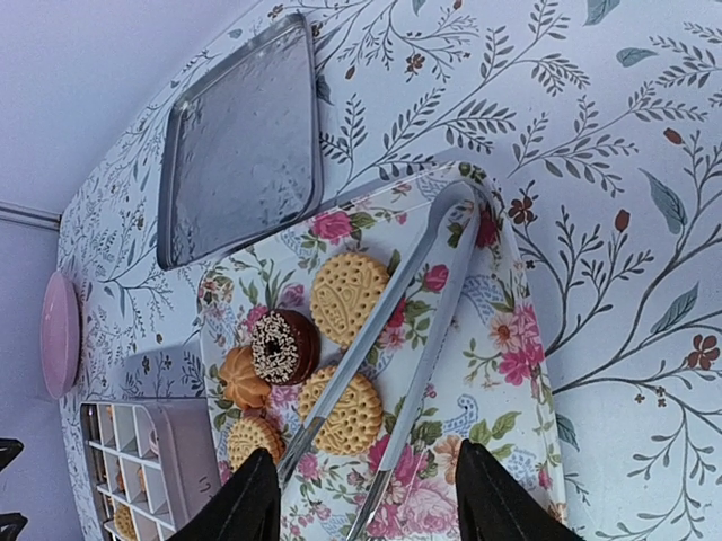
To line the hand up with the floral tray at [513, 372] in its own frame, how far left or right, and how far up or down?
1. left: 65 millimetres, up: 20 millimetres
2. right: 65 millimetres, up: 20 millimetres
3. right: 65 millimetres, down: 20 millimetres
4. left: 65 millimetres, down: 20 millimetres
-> 3
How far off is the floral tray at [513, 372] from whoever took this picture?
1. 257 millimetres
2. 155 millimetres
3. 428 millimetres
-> 2
